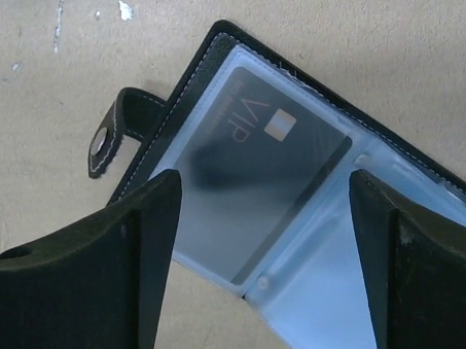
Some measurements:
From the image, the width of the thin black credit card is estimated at two inches.
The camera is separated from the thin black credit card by six inches.
